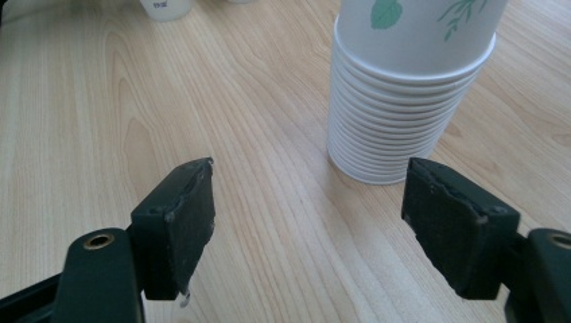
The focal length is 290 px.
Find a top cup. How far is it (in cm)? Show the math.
Pixel: (419, 38)
Edges: (340, 39), (490, 39)
Size in the image = 490 - 340 = 150 px
Real size ~ 6.0 cm
Depth = focal length * real size / size in the image = 290 * 6.0 / 150 = 11.6 cm
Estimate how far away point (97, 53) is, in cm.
31.0
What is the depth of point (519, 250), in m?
0.066
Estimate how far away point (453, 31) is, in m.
0.105
